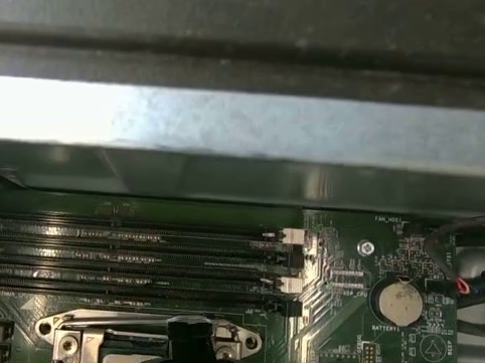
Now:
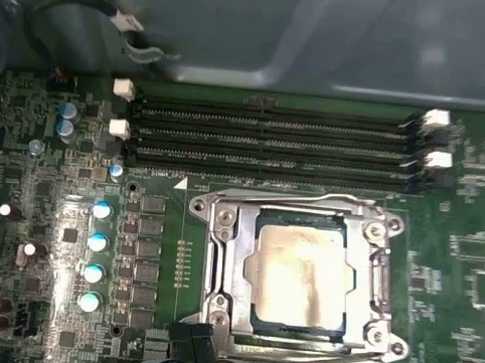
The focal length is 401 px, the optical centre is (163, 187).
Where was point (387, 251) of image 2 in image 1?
out of view
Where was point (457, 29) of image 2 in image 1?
[277, 184]
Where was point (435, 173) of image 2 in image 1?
[286, 299]
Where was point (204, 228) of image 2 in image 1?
[51, 352]
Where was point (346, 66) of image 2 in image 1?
[189, 188]
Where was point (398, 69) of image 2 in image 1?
[245, 192]
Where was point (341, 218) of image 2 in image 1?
hidden
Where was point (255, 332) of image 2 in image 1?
out of view
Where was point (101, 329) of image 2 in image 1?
out of view
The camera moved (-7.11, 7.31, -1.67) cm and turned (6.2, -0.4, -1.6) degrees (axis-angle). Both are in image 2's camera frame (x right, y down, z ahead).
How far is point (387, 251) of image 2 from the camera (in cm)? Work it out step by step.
In image 1: out of view, so can't triangulate
Depth ≈ 18.1 cm
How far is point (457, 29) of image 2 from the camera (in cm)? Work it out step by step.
In image 1: (277, 184)
Lens distortion: small
Corrected for the turn = (277, 184) rotated by (-6.2, 0.4, 1.6) degrees = (280, 231)
Shift in y = 231 − 29 = 202 px
Pixels from centre = 231 − 187 = 44 px
Depth = (focal length × move down − pixels from centre × move ahead) / shift = (401 × 7.31 − 44 × (-1.67)) / 202 = (2931.31 − (-73.48)) / 202 = 3004.79 / 202 = 14.9 cm
